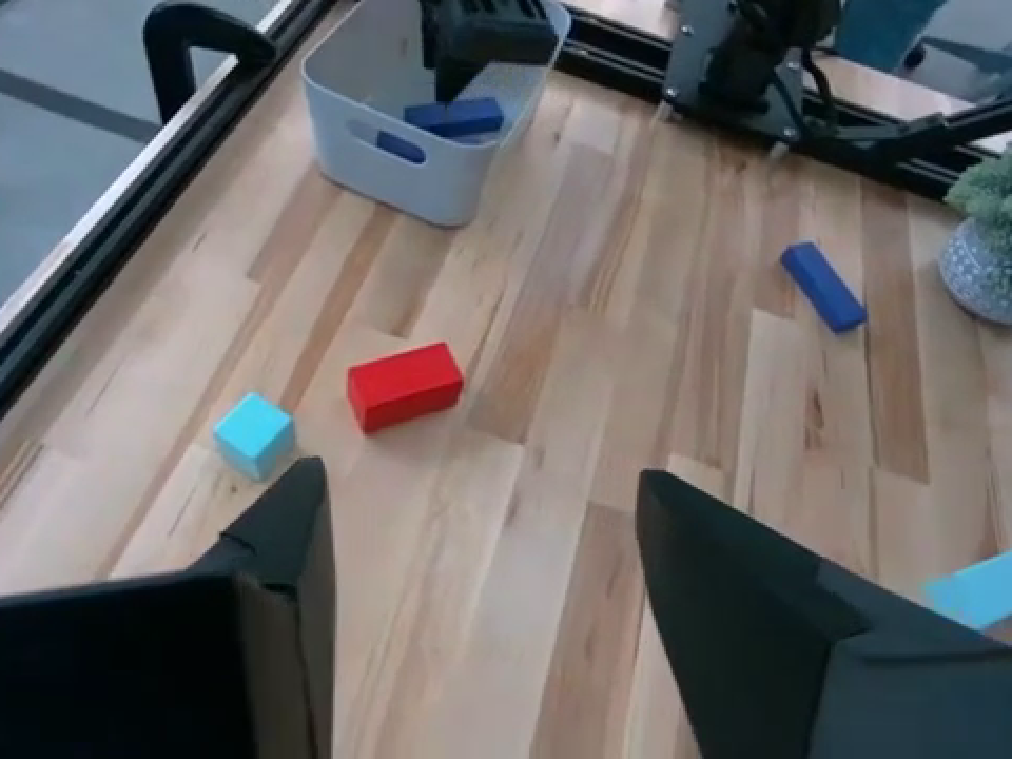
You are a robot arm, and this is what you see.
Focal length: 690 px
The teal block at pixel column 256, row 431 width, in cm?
3.5 cm
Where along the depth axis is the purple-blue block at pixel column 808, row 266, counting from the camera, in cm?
51.5 cm
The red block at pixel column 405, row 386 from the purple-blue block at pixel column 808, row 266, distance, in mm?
331 mm
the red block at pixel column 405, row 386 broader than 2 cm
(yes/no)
Yes
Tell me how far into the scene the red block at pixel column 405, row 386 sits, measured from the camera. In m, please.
0.384 m
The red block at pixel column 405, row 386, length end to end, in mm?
63 mm
